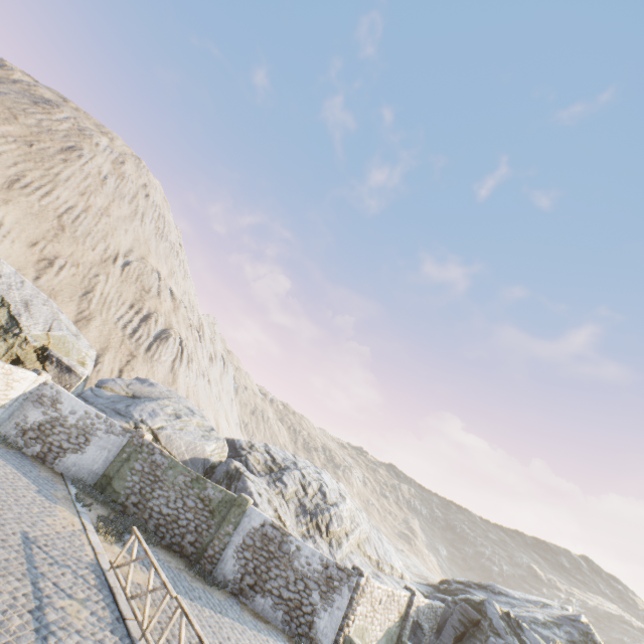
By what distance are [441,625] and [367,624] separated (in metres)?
9.26

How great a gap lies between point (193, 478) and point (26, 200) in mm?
46149

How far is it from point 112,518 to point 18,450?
5.94 metres

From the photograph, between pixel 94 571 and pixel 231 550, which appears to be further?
pixel 231 550

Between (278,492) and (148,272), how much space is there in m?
48.6

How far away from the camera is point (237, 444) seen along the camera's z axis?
24250 mm

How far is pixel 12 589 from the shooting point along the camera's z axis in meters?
7.37

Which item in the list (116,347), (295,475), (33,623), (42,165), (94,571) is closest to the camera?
(33,623)

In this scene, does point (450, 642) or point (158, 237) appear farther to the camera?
point (158, 237)

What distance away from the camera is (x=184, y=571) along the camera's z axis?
12.9 metres

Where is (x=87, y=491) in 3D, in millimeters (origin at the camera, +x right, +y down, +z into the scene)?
(-10655, 7689, 14602)

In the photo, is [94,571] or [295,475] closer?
[94,571]

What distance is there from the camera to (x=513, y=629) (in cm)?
1750

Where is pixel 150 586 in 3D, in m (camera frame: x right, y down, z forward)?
(-4.71, 7.25, 8.84)

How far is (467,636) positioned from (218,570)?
14.8m

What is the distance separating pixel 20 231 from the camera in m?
37.2

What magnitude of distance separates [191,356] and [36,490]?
4176 centimetres

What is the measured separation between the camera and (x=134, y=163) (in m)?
74.1

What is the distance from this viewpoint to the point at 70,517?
38.9 ft

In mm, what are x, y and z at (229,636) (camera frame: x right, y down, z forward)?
(-2969, 10139, 10383)

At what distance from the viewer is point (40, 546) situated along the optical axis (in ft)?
30.6

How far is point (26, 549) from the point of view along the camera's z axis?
8875mm

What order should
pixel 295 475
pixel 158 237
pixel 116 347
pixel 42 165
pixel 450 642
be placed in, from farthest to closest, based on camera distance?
pixel 158 237 > pixel 42 165 > pixel 116 347 > pixel 295 475 > pixel 450 642
